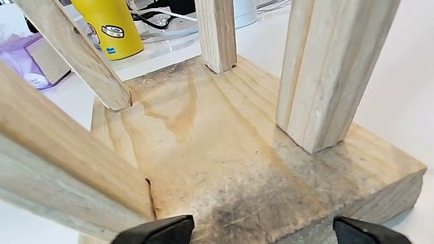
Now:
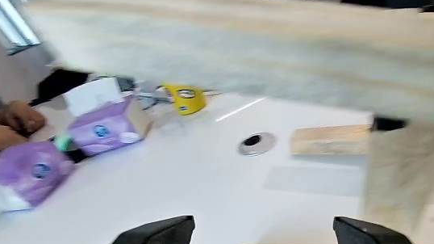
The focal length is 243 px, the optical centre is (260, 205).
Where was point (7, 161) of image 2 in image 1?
out of view
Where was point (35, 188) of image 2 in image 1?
out of view
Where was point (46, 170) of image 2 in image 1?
out of view
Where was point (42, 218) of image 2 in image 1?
out of view
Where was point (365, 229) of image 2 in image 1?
on the gripper
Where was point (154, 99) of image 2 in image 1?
hidden
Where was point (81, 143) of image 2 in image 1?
out of view
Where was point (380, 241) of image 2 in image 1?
on the gripper
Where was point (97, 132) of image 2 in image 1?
out of view
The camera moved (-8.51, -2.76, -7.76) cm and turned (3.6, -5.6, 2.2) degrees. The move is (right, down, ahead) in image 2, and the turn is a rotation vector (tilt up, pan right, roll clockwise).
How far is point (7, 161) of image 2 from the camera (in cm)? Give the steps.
Same point in image 1: out of view, so can't triangulate
Estimated depth ~ 41.1 cm
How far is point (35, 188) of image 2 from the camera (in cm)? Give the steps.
Same point in image 1: out of view, so can't triangulate
Estimated depth ~ 41.6 cm
